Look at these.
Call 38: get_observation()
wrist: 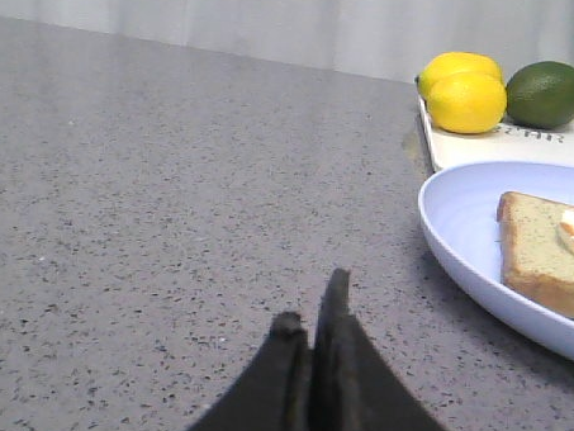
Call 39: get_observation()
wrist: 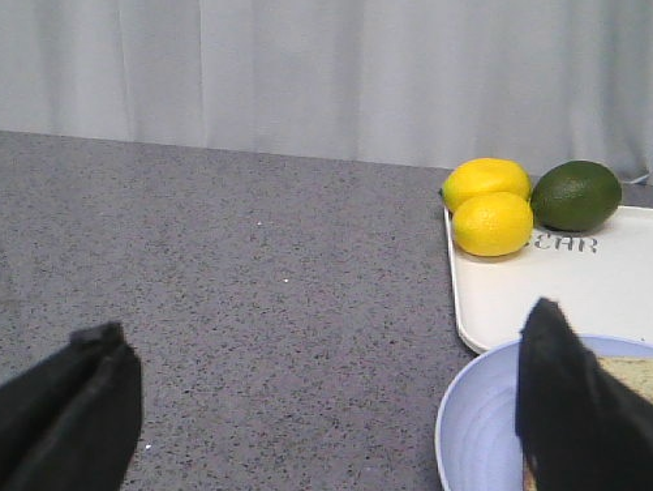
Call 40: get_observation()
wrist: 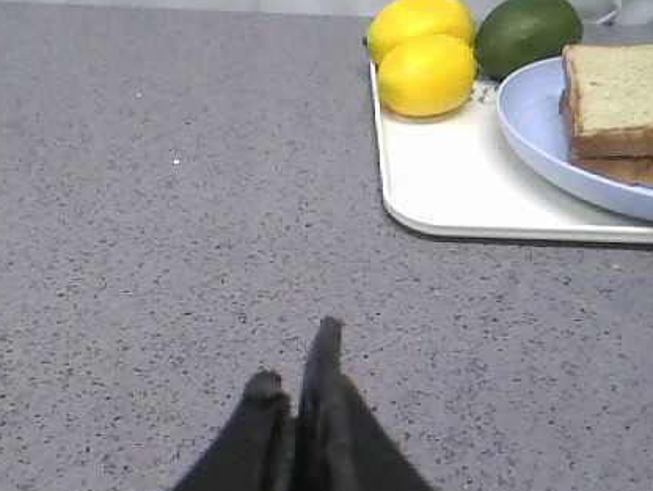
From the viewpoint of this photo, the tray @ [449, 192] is 49.1 cm away.
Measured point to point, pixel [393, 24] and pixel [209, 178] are 19.7 cm apart.
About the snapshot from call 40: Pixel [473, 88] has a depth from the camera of 61.5 cm.
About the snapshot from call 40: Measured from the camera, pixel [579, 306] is 41.0 cm away.
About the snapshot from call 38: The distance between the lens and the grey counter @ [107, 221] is 33.6 cm.
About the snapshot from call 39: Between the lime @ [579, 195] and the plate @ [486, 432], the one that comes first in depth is the plate.
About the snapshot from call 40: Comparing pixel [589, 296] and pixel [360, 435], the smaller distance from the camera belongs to pixel [360, 435].
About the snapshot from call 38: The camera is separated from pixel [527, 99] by 59.2 cm.
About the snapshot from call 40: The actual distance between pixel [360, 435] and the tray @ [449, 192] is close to 40.3 cm.
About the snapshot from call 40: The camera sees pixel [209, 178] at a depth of 49.7 cm.
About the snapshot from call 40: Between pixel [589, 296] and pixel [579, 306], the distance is 1.1 cm.
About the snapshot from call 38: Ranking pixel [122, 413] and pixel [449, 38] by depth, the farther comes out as pixel [449, 38].
